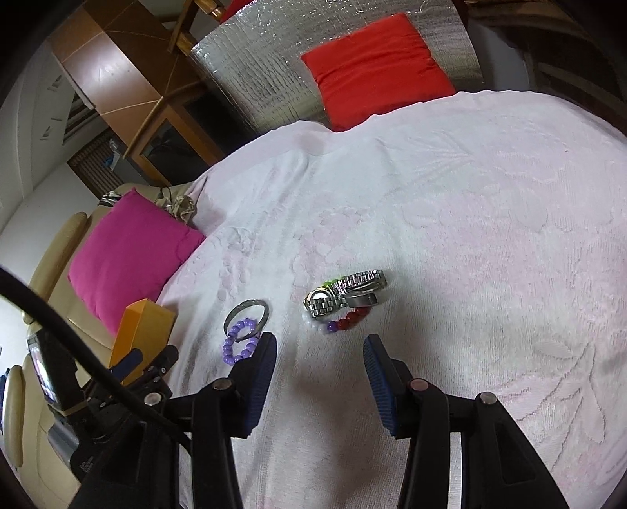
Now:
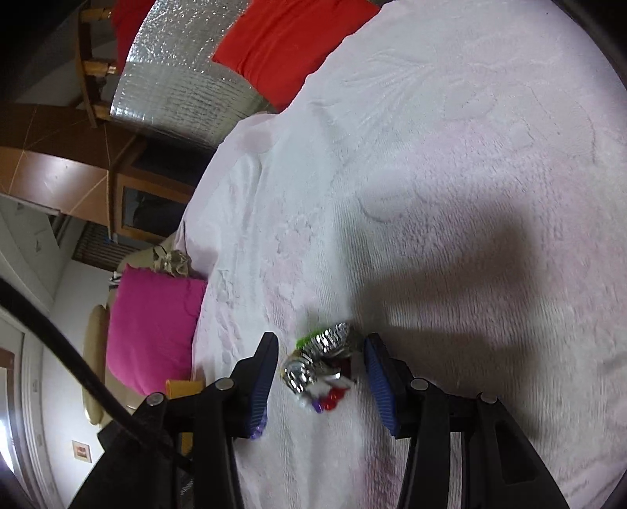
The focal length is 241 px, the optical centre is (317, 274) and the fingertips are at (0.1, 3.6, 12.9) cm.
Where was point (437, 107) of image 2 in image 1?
[466, 182]
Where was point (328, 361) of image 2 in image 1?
[352, 296]
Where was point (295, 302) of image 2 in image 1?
[329, 258]
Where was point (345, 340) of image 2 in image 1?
[375, 279]
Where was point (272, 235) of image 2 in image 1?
[315, 213]
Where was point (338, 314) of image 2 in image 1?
[369, 268]
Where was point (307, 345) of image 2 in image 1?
[332, 285]
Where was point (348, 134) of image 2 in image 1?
[402, 173]
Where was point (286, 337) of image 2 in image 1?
[311, 281]
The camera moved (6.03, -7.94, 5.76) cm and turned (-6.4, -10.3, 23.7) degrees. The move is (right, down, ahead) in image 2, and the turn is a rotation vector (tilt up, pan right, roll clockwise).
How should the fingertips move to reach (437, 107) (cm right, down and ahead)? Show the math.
In image 1: (466, 182)
Lens distortion: too large to triangulate
Estimated depth: about 11.1 cm
Right of the camera: about 7.6 cm
Down from the camera: about -10.7 cm
Offset = (right, down, depth) - fingertips = (7.6, -10.7, 11.1) - (0.1, 3.6, 12.9) = (7.5, -14.3, -1.8) cm
Would closing now pinch that exact spot? no
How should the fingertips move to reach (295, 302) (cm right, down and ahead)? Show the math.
In image 1: (329, 258)
Lens distortion: small
With the camera's turn undone = (329, 258) rotated by (6.4, 10.3, -23.7) degrees = (359, 218)
Shift in y = 218 - 302 = -84 px
Pixels from centre = 218 - 274 = -56 px
Depth = (focal length * move down - pixels from centre * move ahead) / shift = (241 * (-7.94) - (-56) * 5.76) / (-84) = (-1913.54 - (-322.56)) / (-84) = -1590.98 / (-84) = 18.9 cm
Right of the camera = (x - centre x) * depth / focal length = (295 - 317) * 18.9 / 241 = -1.7 cm
Down from the camera = (y - centre y) * depth / focal length = (302 - 274) * 18.9 / 241 = 2.2 cm
Offset = (right, down, depth) - fingertips = (-1.7, 2.2, 18.9) - (0.1, 3.6, 12.9) = (-1.8, -1.4, 6.0) cm
Would closing now pinch that exact spot? no
